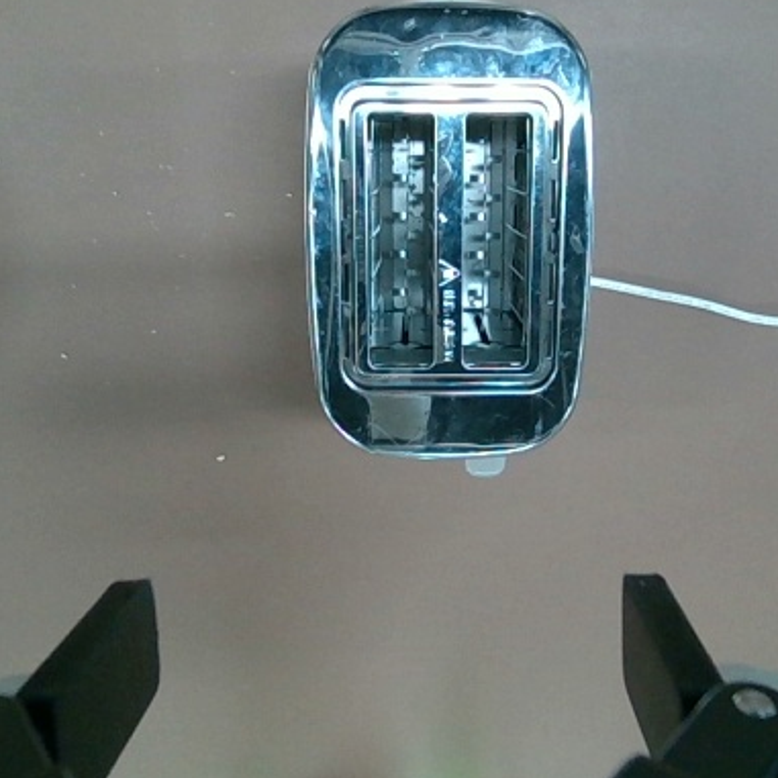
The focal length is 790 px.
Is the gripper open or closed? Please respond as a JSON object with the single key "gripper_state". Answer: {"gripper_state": "open"}
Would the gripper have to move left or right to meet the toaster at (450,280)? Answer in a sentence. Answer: It's right for the toaster at (450,280).
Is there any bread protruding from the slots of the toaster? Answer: No, there is not.
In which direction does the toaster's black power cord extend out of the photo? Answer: The power cord is white rather than black, and it extends out of the photo to the right.
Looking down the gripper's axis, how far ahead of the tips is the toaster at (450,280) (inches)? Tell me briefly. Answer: Still 10.9 inches.
